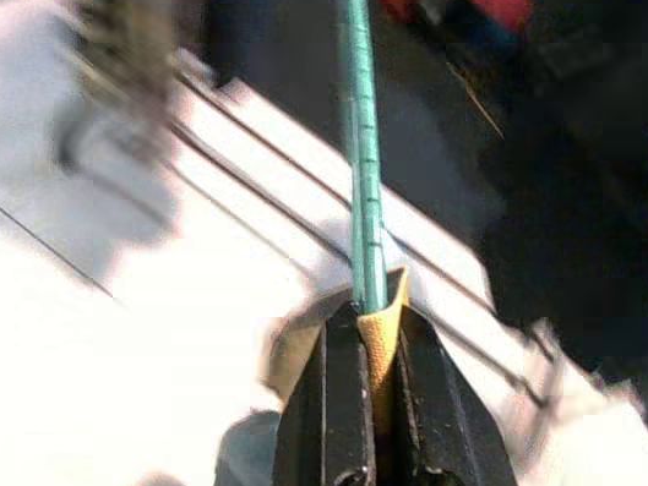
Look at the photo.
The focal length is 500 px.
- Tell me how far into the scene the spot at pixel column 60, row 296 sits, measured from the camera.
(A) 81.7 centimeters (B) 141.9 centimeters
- A
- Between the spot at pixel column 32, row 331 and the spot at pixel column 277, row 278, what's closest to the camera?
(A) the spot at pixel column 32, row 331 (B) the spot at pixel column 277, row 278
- A
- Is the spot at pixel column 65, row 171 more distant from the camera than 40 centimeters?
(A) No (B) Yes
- B
